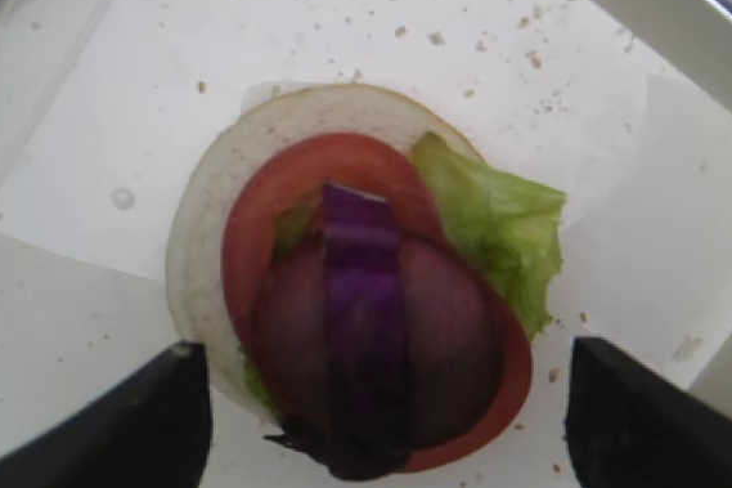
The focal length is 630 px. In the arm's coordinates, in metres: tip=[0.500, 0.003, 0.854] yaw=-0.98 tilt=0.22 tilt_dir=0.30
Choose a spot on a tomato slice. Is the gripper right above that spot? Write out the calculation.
Tomato slice: at (282, 192)
Going straight down, the gripper lands at: (386, 362)
Error right in the picture ≈ -0.023 m
Error up in the picture ≈ 0.034 m
Picture right, in the arm's axes = (cos(yaw), sin(yaw)) = (cos(-0.98), sin(-0.98)) = (0.557, -0.830)
Picture up, in the arm's axes = (-sin(yaw), cos(yaw)) = (0.830, 0.557)
Move = error right × picture right + error up × picture up = -0.023 × (0.557, -0.830) + 0.034 × (0.830, 0.557) = (0.015, 0.038) m
New position = tip + move = (0.500, 0.003) + (0.015, 0.038) = (0.515, 0.041) m
Length of the move = √(0.015² + 0.038²) = 0.041 m
Lined up (within 0.02 m)? 0.041 ≥ 0.02, so no
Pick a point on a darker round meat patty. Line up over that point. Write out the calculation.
Darker round meat patty: at (450, 335)
Going straight down, the gripper lands at: (386, 362)
Error right in the picture ≈ 0.015 m
Error up in the picture ≈ 0.003 m
Picture right, in the arm's axes = (cos(yaw), sin(yaw)) = (cos(-0.98), sin(-0.98)) = (0.557, -0.830)
Picture up, in the arm's axes = (-sin(yaw), cos(yaw)) = (0.830, 0.557)
Move = error right × picture right + error up × picture up = 0.015 × (0.557, -0.830) + 0.003 × (0.830, 0.557) = (0.011, -0.011) m
New position = tip + move = (0.500, 0.003) + (0.011, -0.011) = (0.511, -0.008) m
Length of the move = √(0.011² + (-0.011)²) = 0.016 m
Lined up before moving (within 0.02 m)? 0.016 < 0.02, so yes
